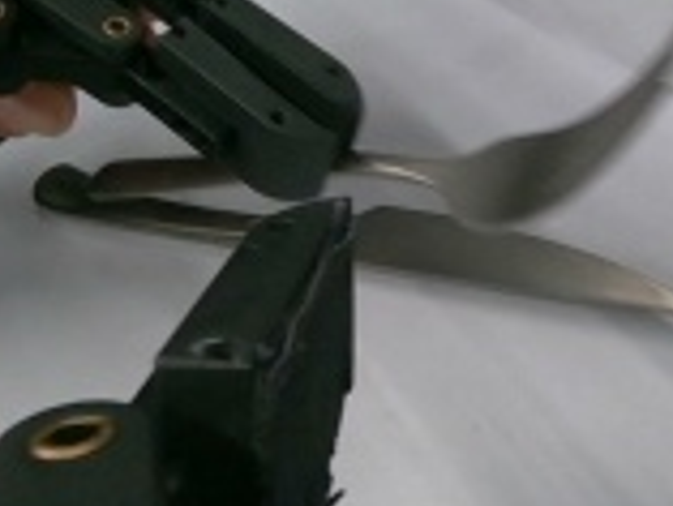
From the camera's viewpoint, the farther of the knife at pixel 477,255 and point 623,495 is the knife at pixel 477,255.
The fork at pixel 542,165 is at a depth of 203 mm.
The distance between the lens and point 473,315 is 229 mm.
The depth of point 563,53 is 283 mm.
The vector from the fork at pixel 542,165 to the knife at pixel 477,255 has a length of 37 mm.
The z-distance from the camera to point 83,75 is 191 mm.
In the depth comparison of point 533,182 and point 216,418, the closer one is point 216,418.
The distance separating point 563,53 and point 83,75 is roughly 154 mm.
